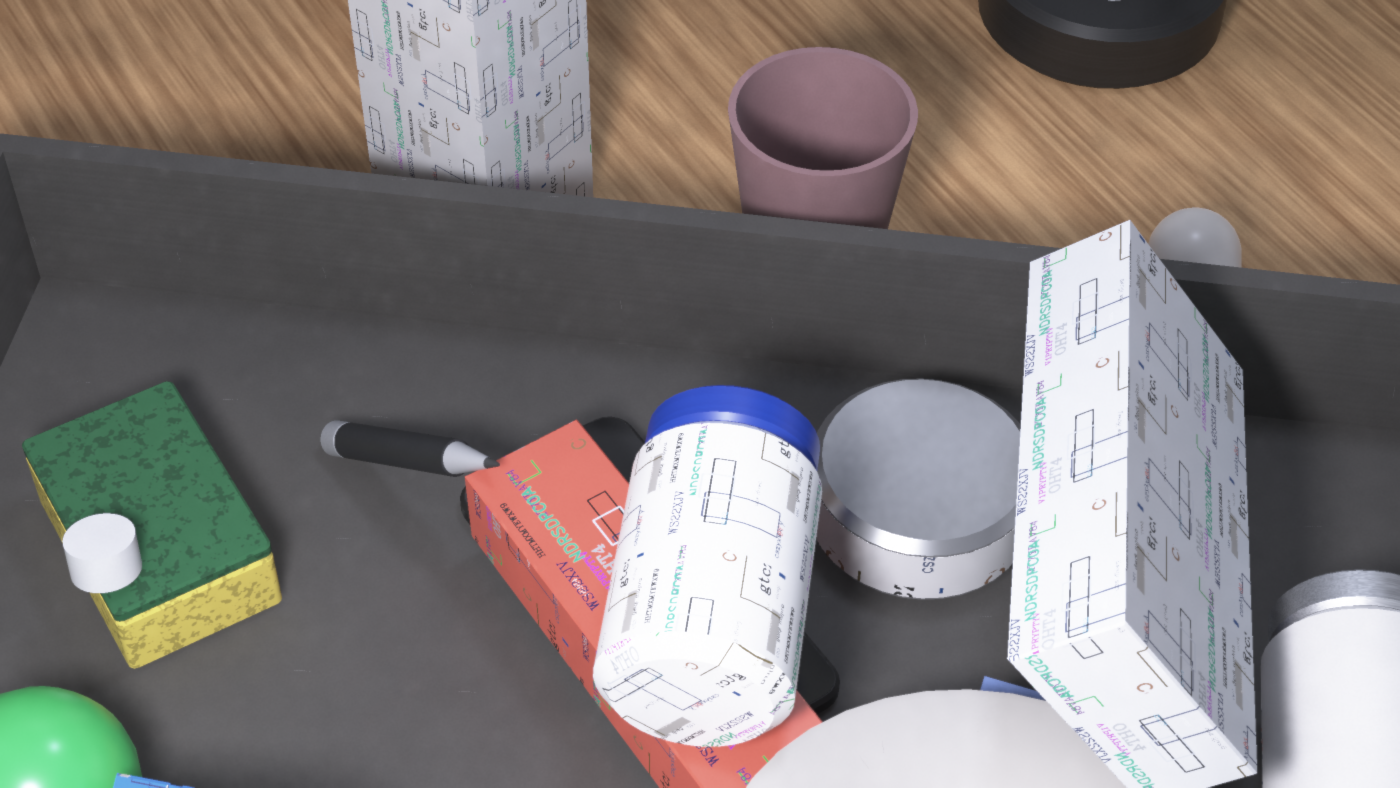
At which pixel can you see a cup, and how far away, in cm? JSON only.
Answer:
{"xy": [821, 132], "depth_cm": 95.7}

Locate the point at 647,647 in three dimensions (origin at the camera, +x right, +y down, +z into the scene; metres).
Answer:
(-0.016, 0.079, 0.724)

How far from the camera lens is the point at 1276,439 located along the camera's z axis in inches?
36.09

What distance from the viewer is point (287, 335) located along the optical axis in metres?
0.95

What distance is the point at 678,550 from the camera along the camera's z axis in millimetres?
740

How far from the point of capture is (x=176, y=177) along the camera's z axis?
2.987ft

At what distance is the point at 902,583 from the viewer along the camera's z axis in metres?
0.85

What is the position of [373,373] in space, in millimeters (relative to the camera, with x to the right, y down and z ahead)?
(-131, -8, 935)

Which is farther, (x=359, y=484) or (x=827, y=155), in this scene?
(x=827, y=155)

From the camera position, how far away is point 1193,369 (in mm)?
801

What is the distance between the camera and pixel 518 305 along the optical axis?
938mm

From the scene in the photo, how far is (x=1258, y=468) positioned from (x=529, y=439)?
285 mm

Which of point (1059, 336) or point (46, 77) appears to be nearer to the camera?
point (1059, 336)

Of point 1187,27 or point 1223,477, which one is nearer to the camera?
point 1223,477

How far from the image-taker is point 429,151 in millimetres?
938

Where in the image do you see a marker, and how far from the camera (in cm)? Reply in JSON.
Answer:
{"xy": [403, 449], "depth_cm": 86.0}

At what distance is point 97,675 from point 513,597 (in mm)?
152

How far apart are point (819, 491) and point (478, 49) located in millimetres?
223

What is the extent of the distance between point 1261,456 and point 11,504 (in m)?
0.48
